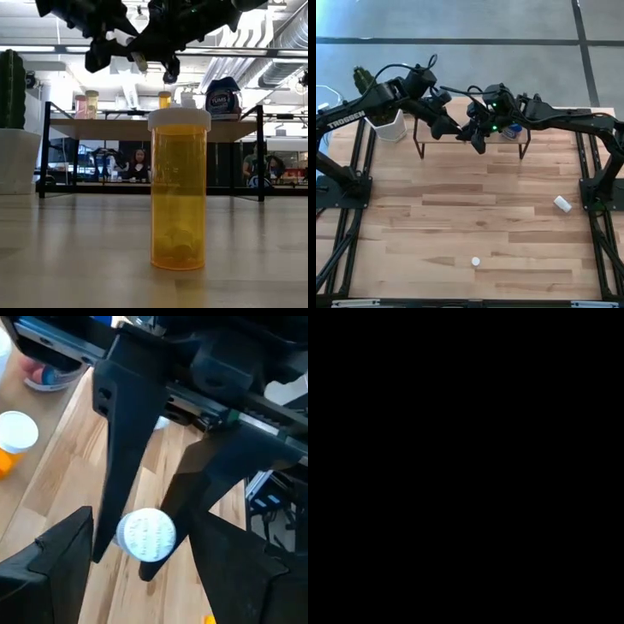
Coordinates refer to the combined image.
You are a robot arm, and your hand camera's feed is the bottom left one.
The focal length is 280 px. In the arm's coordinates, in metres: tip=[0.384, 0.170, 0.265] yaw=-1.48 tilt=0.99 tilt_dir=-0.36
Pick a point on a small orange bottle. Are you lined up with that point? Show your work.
Small orange bottle: at (3, 448)
Where the gripper would land, going straight down: (116, 533)
Offset right in the image ≈ -0.048 m
Offset up in the image ≈ 0.059 m
Image right, in the arm's axes = (cos(yaw), sin(yaw)) = (cos(-1.48), sin(-1.48)) = (0.091, -0.996)
Image up, in the arm's axes = (-sin(yaw), cos(yaw)) = (0.996, 0.091)
Move = offset right × image right + offset up × image up = -0.048 × (0.091, -0.996) + 0.059 × (0.996, 0.091) = (0.054, 0.053) m
Target = tip + move = (0.384, 0.170) + (0.054, 0.053) = (0.438, 0.223) m
Distance to move = √(0.054² + 0.053²) = 0.076 m
Lined up (within 0.02 m)? 0.076 ≥ 0.02, so no
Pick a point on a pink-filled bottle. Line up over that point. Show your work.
Pink-filled bottle: at (46, 376)
Where the gripper would land, going straight down: (116, 533)
Offset right in the image ≈ -0.025 m
Offset up in the image ≈ 0.158 m
Image right, in the arm's axes = (cos(yaw), sin(yaw)) = (cos(-1.48), sin(-1.48)) = (0.091, -0.996)
Image up, in the arm's axes = (-sin(yaw), cos(yaw)) = (0.996, 0.091)
Move = offset right × image right + offset up × image up = -0.025 × (0.091, -0.996) + 0.158 × (0.996, 0.091) = (0.155, 0.039) m
Target = tip + move = (0.384, 0.170) + (0.155, 0.039) = (0.539, 0.209) m
Distance to move = √(0.155² + 0.039²) = 0.160 m
Already lined up (within 0.02 m)? 0.160 ≥ 0.02, so no
